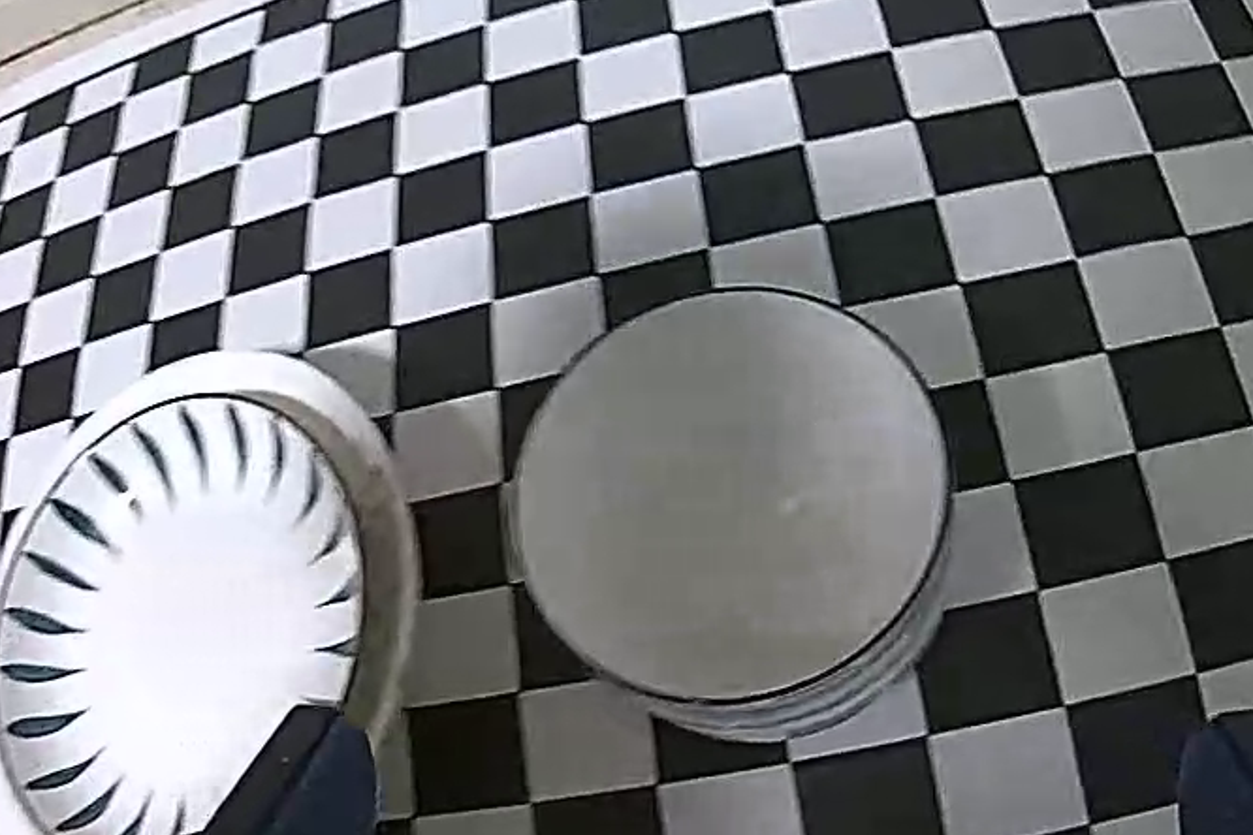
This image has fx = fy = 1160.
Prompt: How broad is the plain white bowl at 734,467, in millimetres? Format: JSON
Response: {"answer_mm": 111}

